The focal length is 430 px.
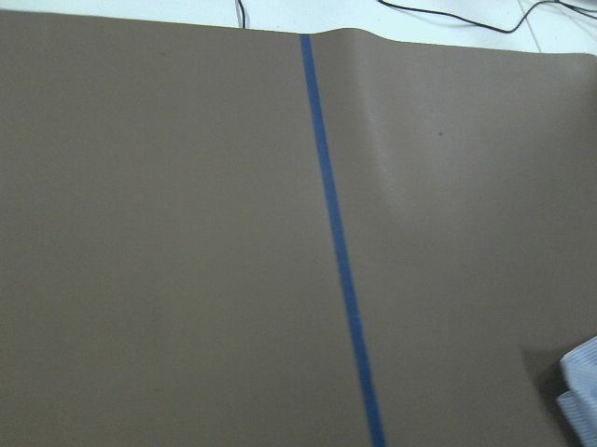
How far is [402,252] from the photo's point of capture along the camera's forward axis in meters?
0.35

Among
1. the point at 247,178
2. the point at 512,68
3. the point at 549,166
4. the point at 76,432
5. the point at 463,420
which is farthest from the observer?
the point at 512,68

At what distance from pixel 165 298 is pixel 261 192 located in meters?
0.11

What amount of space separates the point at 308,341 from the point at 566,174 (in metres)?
0.31

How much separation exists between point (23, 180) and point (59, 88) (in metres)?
0.09

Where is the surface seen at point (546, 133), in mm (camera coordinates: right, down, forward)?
(252, -94, 441)

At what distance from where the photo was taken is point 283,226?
13.52 inches

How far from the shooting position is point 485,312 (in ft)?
1.14

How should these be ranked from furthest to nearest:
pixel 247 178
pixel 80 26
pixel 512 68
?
pixel 512 68
pixel 80 26
pixel 247 178

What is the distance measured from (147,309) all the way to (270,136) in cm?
17.4

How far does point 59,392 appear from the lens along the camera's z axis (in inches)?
10.60

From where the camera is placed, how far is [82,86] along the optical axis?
14.14 inches

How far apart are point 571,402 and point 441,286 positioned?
0.12 metres

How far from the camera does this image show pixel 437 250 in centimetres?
36.1

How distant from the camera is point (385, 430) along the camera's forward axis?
0.30 meters

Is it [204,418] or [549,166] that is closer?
[204,418]

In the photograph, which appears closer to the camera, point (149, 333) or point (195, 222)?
point (149, 333)

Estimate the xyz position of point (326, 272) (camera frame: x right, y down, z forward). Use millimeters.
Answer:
(22, 36, 335)

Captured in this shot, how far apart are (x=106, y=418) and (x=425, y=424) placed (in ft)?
0.69

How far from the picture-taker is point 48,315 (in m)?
0.28

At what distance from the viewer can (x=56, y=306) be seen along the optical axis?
0.29 metres

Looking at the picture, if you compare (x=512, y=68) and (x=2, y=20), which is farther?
(x=512, y=68)

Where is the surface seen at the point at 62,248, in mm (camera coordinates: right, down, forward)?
(-166, 16, 304)
